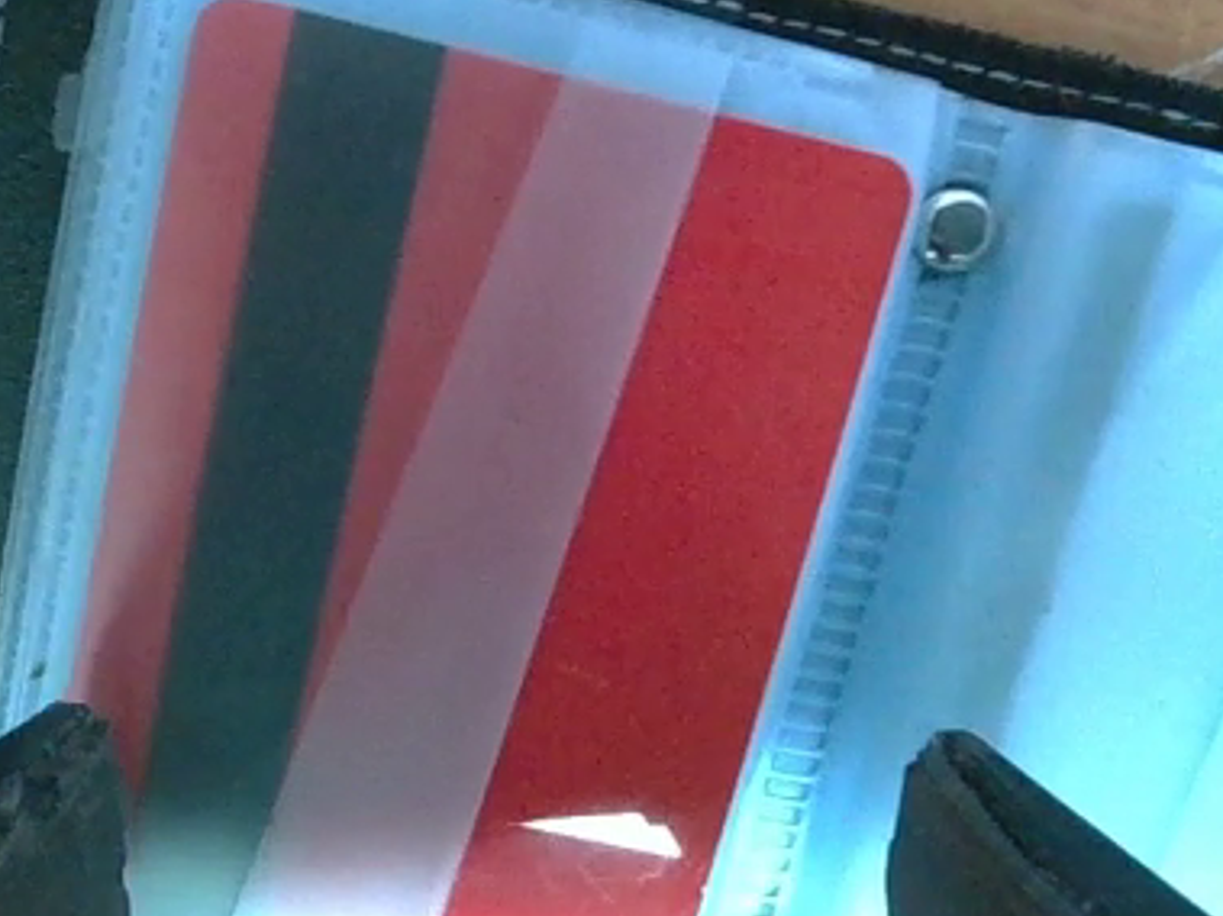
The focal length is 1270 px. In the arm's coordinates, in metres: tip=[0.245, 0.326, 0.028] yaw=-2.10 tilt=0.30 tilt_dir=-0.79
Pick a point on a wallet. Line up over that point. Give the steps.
Wallet: at (540, 385)
Spot straight below the gripper: (519, 736)
Gap right in the image ≈ 0.003 m
Gap up in the image ≈ 0.029 m
Image right, in the arm's axes = (cos(yaw), sin(yaw)) = (cos(-2.10), sin(-2.10)) = (-0.505, -0.863)
Image up, in the arm's axes = (-sin(yaw), cos(yaw)) = (0.863, -0.505)
Move = gap right × image right + gap up × image up = 0.003 × (-0.505, -0.863) + 0.029 × (0.863, -0.505) = (0.024, -0.017) m
Target = tip + move = (0.245, 0.326) + (0.024, -0.017) = (0.269, 0.309) m
Distance to move = √(0.024² + (-0.017)²) = 0.029 m
Lined up before the move (within 0.02 m)? 0.029 ≥ 0.02, so no
